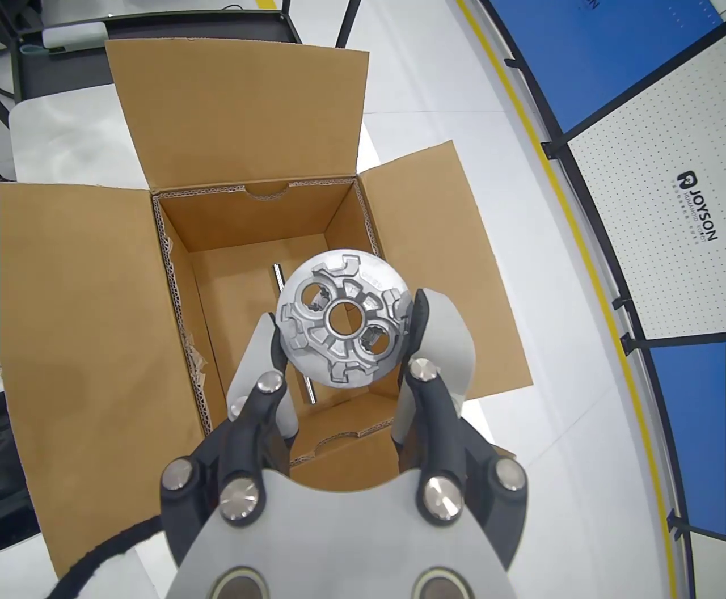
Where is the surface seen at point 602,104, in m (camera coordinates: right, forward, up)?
(1.612, 1.596, 1.257)

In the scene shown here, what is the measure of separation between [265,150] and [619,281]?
2538 millimetres

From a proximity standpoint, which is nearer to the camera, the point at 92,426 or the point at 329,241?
the point at 92,426

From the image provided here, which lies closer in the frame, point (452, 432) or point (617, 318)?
point (452, 432)

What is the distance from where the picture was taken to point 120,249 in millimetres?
233

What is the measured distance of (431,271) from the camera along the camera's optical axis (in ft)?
1.057

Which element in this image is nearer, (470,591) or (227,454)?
(470,591)

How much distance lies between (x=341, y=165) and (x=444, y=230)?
149 millimetres

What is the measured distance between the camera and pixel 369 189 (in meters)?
0.342

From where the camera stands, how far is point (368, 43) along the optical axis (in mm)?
1532

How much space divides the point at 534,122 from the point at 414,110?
1120 mm

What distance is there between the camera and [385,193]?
0.340m

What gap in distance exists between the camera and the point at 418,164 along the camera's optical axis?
1.108 ft

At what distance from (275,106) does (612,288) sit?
8.475 feet

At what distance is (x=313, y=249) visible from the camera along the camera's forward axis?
0.474 metres

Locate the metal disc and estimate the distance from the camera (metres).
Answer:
(340, 349), 0.106 metres

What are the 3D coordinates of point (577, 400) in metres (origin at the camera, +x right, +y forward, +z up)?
(1.323, 1.560, -0.616)

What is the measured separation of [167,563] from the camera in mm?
328
